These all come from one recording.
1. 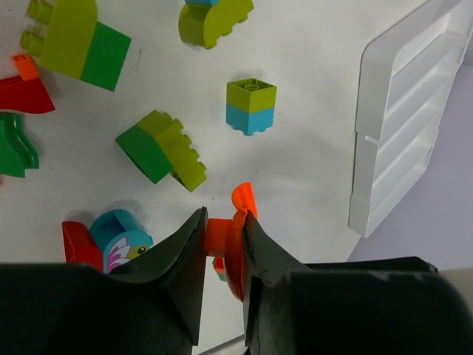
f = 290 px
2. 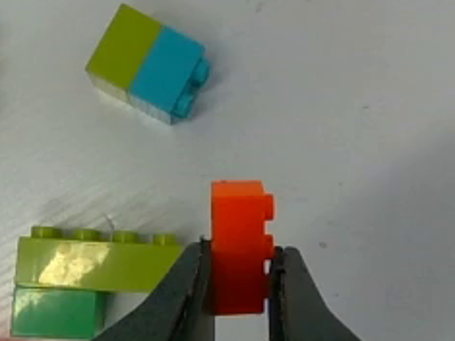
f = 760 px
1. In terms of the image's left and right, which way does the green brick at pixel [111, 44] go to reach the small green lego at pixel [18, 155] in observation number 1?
left
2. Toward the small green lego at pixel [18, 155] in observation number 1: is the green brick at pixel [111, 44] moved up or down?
down
